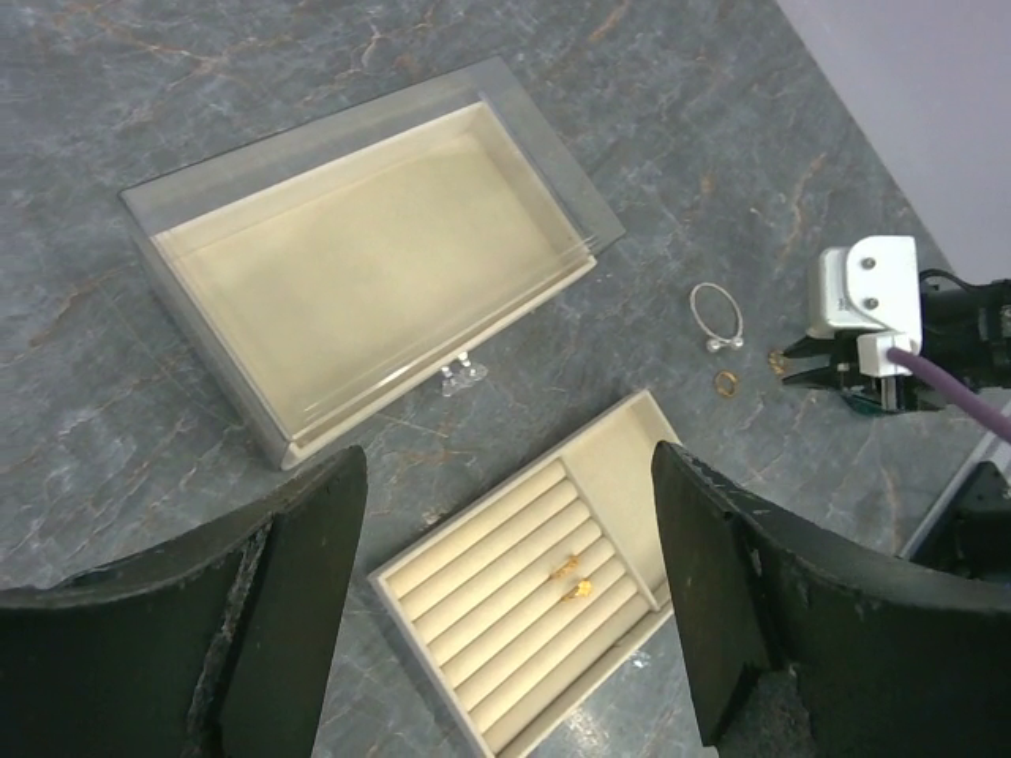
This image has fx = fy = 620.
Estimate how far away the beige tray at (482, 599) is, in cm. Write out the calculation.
Real span ≈ 13.4 cm
Edges: (503, 485), (623, 660)
Span in the image = √((623 − 503)² + (660 − 485)²) = 212 px
Distance = focal length × real span ÷ span in the image = 620 × 13.4 ÷ 212 = 39.2 cm
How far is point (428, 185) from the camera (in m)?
0.404
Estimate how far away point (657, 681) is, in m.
0.423
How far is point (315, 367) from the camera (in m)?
0.346
